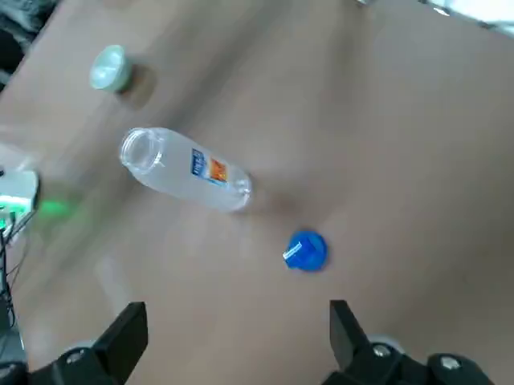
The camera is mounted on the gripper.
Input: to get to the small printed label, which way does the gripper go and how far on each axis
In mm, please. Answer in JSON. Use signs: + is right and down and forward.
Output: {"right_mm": -72, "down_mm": -57, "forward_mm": 327}
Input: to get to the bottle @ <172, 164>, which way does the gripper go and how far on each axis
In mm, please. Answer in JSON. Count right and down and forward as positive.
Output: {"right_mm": -109, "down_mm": -63, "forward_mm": 276}
